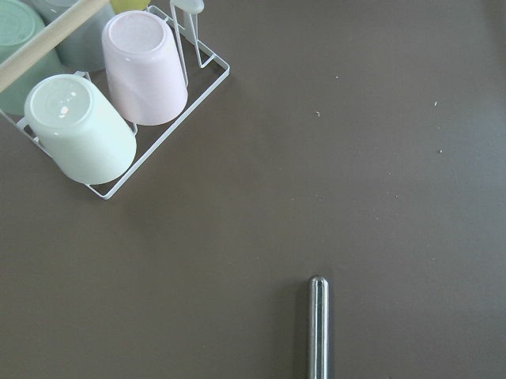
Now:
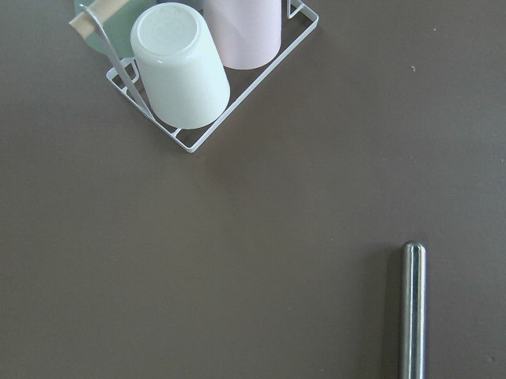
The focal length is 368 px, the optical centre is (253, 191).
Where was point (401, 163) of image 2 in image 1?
[307, 202]
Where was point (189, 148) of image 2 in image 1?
[103, 195]
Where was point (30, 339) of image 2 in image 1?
out of view
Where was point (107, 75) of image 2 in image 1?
[20, 123]
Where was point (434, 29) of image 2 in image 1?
[336, 77]
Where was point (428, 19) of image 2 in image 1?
[330, 68]
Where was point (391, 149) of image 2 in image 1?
[298, 190]
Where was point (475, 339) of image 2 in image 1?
[375, 362]
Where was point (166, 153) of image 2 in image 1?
[81, 201]
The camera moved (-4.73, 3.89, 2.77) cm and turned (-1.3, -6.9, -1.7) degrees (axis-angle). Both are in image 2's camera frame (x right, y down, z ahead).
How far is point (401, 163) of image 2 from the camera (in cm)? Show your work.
Same point in image 1: (307, 202)
Lens distortion: small
With the camera's turn undone = (307, 202) rotated by (1.3, 6.9, 1.7) degrees = (353, 196)
Shift in x = 353 - 401 = -48 px
Pixels from centre = 353 - 253 = 100 px
Depth = (focal length * move right - pixels from centre * move ahead) / shift = (368 * (-4.73) - 100 * 2.77) / (-48) = (-1740.64 - 277) / (-48) = -2017.64 / (-48) = 42.0 cm
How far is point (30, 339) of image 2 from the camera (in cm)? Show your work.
Same point in image 1: out of view, so can't triangulate
Depth by eye ≈ 37.1 cm
